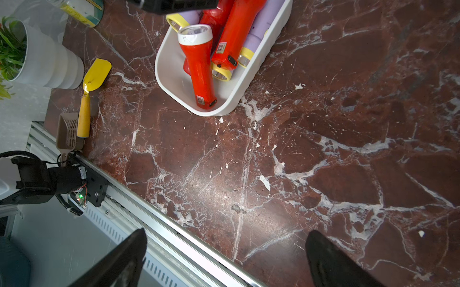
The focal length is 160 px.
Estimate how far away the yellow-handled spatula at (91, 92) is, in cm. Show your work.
Physical size ≈ 19.9 cm
Edge pixels: (77, 136), (102, 59)
Apparent size = sqrt((102 - 77)^2 + (136 - 59)^2) = 81 px
Distance = focal length * physical size / apparent size = 160 * 19.9 / 81 = 39.3 cm
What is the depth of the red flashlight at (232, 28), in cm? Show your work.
Physical size ≈ 3.4 cm
Edge pixels: (225, 25), (247, 35)
Apparent size = sqrt((247 - 225)^2 + (35 - 25)^2) = 24 px
Distance = focal length * physical size / apparent size = 160 * 3.4 / 24 = 22.7 cm
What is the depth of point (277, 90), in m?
0.277
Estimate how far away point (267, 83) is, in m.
0.282
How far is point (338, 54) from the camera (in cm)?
24.6
